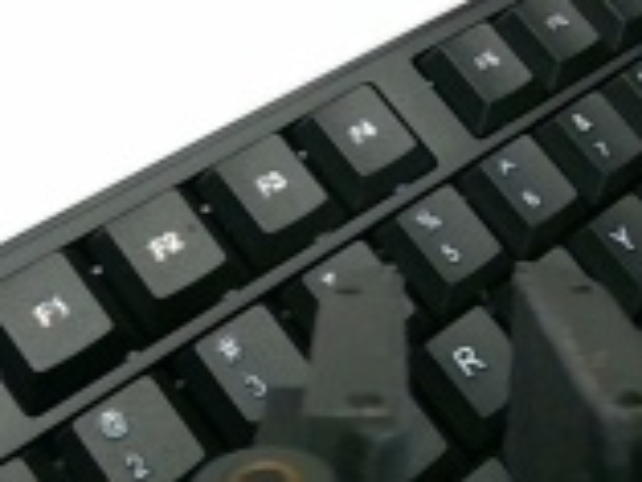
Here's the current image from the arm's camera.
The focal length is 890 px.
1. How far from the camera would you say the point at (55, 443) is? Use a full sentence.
The point at (55, 443) has a depth from the camera of 0.12 m.
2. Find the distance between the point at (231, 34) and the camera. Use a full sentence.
The point at (231, 34) has a depth from the camera of 0.18 m.
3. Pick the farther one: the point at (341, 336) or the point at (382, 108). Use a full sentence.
In terms of distance to the camera, between the point at (341, 336) and the point at (382, 108) the larger belongs to the point at (382, 108).
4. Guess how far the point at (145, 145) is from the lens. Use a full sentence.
The point at (145, 145) lies at roughly 0.16 m from the camera.
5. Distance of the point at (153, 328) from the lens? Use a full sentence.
The picture puts the point at (153, 328) at a depth of 0.12 m.
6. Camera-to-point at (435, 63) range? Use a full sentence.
Looking through the camera, the point at (435, 63) is about 0.15 m away.
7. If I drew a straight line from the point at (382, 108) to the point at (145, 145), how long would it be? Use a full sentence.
The point at (145, 145) lies at a distance from the point at (382, 108) of about 0.04 m.
